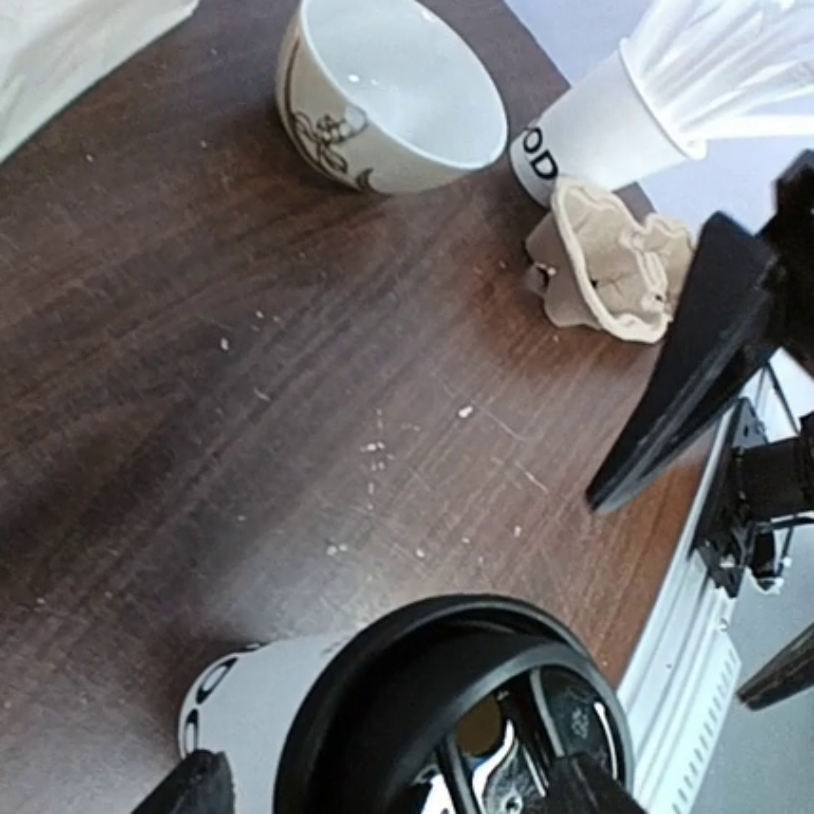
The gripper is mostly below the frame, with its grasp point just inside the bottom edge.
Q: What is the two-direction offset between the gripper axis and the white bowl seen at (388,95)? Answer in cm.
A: Left: 0.3 cm, then up: 13.5 cm.
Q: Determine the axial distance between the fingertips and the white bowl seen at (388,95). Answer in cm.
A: Approx. 28.8 cm.
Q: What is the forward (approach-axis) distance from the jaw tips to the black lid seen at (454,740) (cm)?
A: Approx. 1.3 cm.
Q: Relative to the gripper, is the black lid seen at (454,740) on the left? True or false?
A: False.
